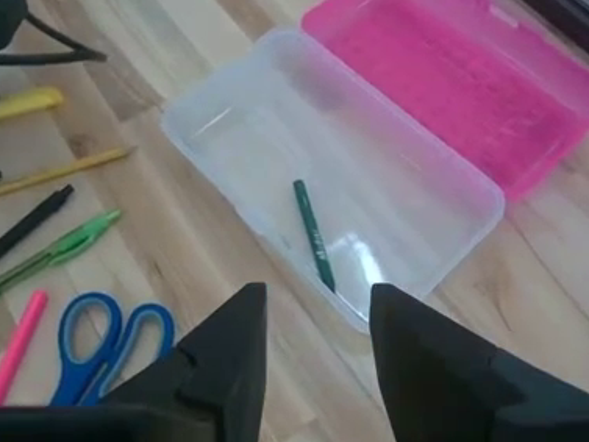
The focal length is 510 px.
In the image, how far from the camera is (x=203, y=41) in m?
0.431

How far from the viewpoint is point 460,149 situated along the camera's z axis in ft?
1.271

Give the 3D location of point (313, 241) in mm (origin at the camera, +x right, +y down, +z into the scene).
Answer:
(12, 14, 352)

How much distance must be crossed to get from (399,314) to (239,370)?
33 millimetres

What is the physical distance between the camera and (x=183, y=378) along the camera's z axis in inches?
2.54

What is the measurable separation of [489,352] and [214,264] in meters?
0.286

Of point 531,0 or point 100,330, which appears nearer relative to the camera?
point 100,330

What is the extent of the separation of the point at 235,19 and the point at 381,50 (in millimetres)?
131

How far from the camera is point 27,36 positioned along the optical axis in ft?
1.409

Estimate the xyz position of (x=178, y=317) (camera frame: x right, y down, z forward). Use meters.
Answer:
(-0.076, 0.064, 0.332)

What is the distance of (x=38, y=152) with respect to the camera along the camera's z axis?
382 mm

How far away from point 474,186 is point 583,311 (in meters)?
0.110

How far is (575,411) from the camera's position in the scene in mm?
59

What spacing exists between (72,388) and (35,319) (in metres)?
0.055

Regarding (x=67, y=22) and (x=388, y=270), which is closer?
(x=388, y=270)

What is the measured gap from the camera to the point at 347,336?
33.1 cm

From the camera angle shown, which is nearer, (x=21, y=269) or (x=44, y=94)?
(x=21, y=269)

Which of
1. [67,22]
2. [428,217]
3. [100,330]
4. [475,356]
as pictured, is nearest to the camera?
[475,356]

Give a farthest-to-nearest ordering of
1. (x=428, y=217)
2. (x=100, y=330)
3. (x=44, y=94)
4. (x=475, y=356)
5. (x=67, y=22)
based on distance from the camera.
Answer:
(x=67, y=22)
(x=44, y=94)
(x=428, y=217)
(x=100, y=330)
(x=475, y=356)

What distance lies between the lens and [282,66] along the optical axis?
414 millimetres

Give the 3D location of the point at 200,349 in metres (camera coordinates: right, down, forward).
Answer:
(-0.014, 0.019, 0.074)

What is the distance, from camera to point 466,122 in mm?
397

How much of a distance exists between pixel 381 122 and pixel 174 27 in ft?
0.673
